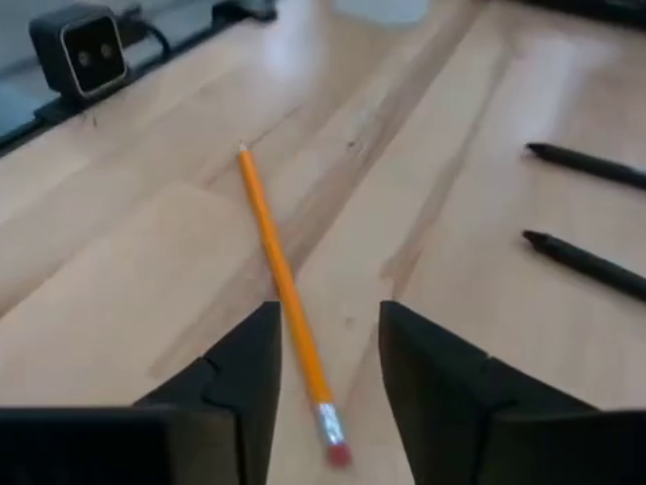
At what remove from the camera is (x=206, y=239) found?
21.5cm

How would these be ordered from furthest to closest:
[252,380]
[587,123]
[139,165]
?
[587,123] → [139,165] → [252,380]

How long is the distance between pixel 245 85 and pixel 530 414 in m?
0.31

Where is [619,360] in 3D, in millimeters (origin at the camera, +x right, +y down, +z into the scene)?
(129, 52, 200)

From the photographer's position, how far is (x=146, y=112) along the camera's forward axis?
0.28 metres

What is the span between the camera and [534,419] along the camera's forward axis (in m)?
0.05

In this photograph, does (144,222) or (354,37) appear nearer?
(144,222)

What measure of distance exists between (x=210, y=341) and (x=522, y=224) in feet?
0.60

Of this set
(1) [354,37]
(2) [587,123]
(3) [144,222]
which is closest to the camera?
(3) [144,222]

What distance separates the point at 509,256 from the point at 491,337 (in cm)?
5.4

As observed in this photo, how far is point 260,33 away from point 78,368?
1.074 ft

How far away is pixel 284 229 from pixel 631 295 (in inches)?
6.89

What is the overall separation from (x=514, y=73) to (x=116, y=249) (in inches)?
13.83

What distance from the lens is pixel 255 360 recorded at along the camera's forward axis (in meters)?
0.07

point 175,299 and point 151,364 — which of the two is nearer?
point 151,364

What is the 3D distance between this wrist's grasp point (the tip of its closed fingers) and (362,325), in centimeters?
8.7

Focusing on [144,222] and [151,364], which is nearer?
[151,364]

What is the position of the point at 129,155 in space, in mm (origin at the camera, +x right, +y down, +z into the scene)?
(-116, -52, 251)

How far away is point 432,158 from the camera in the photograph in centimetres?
28.6

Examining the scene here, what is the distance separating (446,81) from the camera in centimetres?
36.1

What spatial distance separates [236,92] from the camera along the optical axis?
31.3 centimetres

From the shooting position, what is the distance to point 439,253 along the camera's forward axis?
22.9 centimetres

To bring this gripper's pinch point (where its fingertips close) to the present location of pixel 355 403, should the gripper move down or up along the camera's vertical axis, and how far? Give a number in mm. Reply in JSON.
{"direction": "down", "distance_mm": 43}

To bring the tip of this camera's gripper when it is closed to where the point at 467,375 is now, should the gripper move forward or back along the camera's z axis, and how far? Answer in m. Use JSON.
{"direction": "back", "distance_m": 0.040}

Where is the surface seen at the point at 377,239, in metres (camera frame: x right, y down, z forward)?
(0.028, -0.002, 0.230)

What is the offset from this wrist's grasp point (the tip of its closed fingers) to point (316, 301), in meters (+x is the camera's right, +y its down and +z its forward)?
(-0.004, 0.007, 0.089)

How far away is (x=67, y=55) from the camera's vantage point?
0.25 metres
